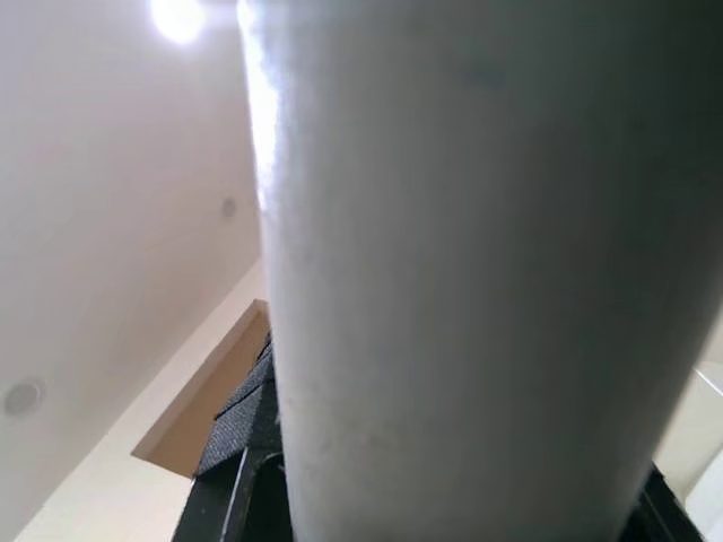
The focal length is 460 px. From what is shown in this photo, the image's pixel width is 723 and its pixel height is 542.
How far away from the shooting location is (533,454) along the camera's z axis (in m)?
0.06

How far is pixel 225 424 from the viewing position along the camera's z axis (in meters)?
0.07

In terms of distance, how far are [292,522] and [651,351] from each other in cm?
5.1

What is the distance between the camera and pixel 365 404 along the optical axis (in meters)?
0.06

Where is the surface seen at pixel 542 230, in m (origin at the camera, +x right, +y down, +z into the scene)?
(0.018, -0.004, 0.045)

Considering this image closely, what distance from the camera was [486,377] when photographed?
0.169 ft

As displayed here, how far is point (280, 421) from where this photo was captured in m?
0.07

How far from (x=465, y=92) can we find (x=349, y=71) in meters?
0.01

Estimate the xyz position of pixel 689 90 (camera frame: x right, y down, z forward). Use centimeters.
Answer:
(3.1, -1.7, 4.3)

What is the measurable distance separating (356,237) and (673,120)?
1.28 inches

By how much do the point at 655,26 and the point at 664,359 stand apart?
1.43 inches

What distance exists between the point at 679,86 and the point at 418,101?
0.02 meters

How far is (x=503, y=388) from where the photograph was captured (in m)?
0.05

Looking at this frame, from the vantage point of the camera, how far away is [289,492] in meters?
0.06

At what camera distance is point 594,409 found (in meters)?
0.05

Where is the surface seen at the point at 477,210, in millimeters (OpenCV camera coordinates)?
(11, -6, 45)

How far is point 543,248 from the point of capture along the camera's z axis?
0.05 m

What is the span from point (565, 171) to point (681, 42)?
1.5cm
